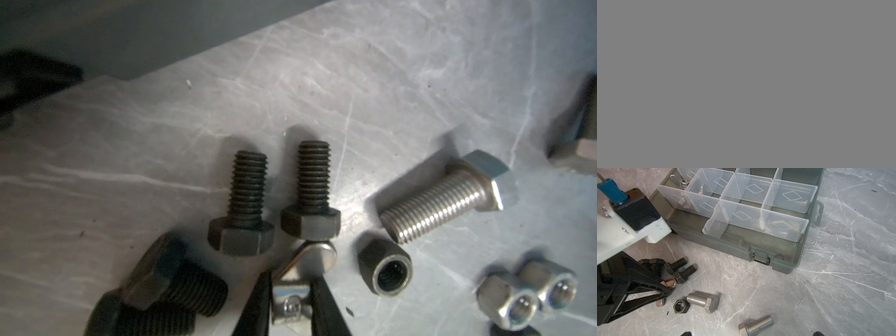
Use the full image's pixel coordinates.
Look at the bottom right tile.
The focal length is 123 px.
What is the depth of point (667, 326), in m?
0.203
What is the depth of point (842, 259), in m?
0.210
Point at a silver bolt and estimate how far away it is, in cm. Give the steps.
Pixel: (756, 328)
Edges: (740, 335), (772, 319)
Apparent span = sqrt((772 - 740)**2 + (335 - 319)**2) = 36 px
True span ~ 4.9 cm
Depth = focal length * true span / apparent span = 123 * 4.9 / 36 = 16.7 cm
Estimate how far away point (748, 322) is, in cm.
19.3
